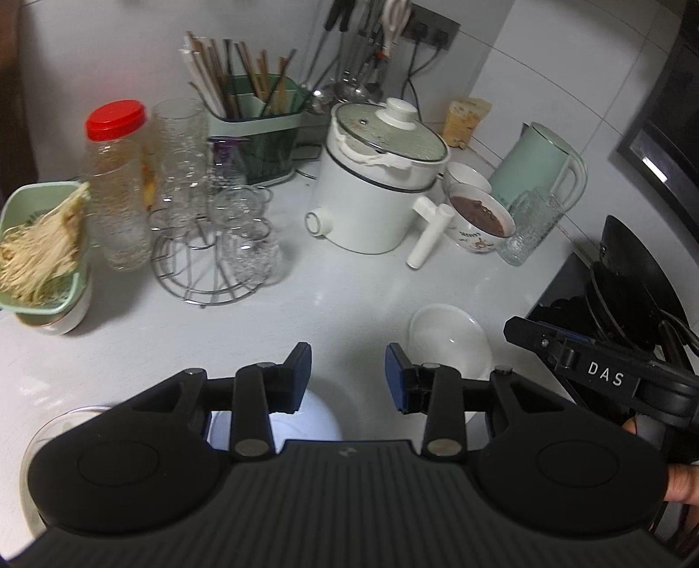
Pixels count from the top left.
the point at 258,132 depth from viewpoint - 44 centimetres.
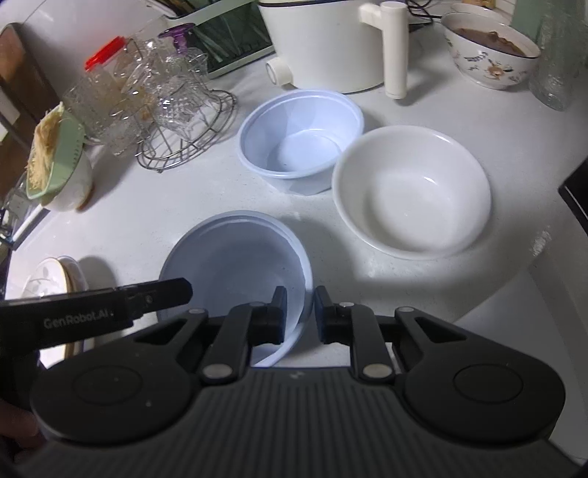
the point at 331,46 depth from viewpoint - 25 centimetres.
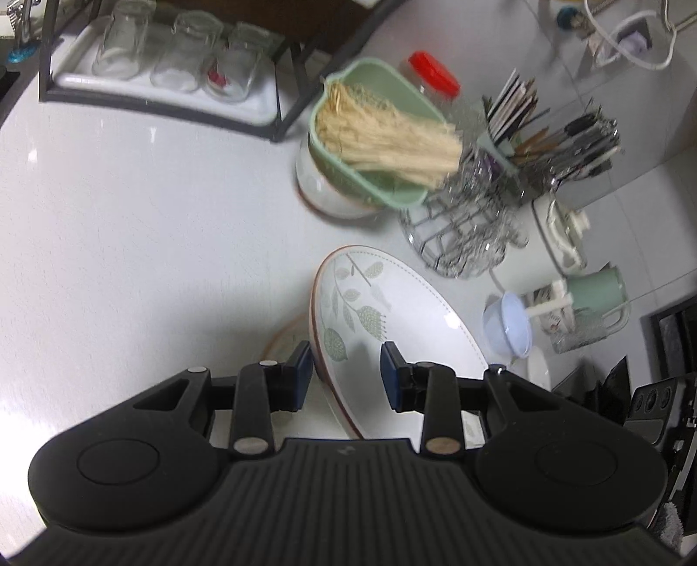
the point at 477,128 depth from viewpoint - 47 centimetres.
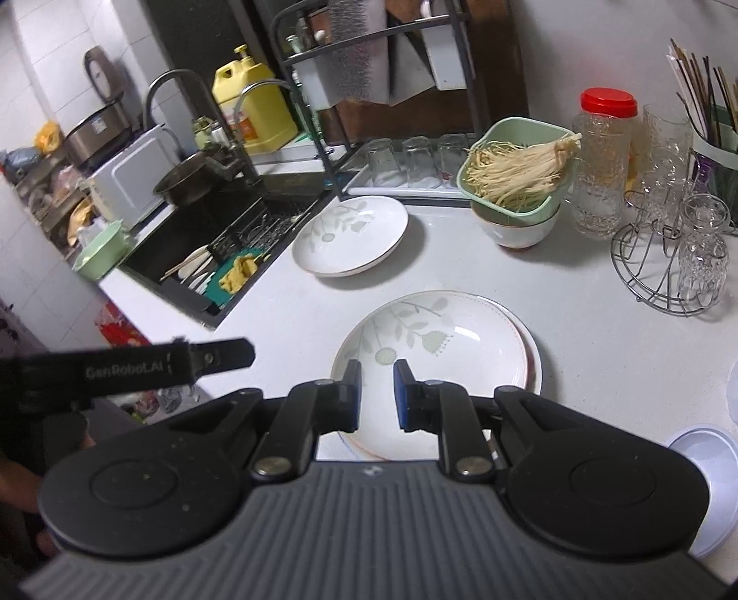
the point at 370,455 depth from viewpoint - 27 centimetres.
